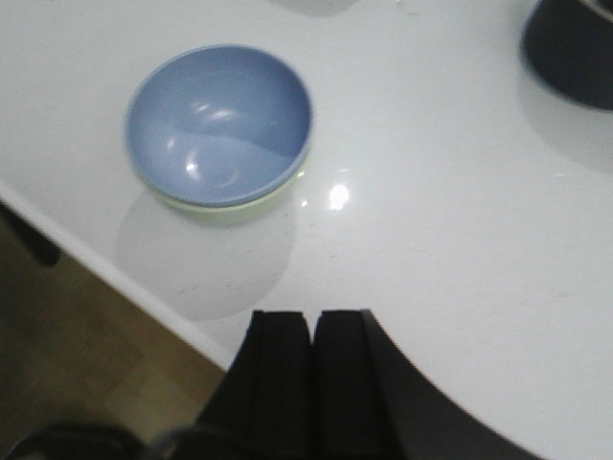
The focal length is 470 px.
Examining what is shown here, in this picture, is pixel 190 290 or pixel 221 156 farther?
pixel 221 156

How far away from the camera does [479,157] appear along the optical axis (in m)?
0.419

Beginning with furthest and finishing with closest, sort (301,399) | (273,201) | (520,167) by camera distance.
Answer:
(520,167) → (273,201) → (301,399)

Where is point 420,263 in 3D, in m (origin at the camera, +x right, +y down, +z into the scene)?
(0.091, 0.034, 0.367)

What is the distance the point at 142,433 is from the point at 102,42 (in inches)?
32.67

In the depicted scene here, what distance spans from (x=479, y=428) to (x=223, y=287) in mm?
293

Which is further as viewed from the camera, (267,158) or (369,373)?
(267,158)

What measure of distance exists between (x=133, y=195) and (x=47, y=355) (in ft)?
2.873

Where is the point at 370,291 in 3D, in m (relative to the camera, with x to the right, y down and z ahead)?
(0.050, 0.055, 0.354)

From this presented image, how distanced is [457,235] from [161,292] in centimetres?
23.4

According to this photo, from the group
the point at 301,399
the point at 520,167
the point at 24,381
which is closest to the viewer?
the point at 301,399

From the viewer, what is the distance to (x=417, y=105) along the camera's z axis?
17.57 inches

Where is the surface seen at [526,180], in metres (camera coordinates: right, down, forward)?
(0.191, -0.033, 0.408)

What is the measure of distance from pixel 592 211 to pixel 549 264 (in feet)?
0.227

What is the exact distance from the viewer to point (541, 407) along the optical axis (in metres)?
0.318

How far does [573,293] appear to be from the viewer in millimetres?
358

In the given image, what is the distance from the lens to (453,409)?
0.078 meters

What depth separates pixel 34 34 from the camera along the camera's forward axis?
0.477 metres

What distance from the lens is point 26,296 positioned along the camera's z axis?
3.741ft

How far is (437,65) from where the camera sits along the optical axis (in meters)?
0.473

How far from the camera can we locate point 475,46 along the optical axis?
487 mm

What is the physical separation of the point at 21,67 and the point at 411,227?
0.395 m
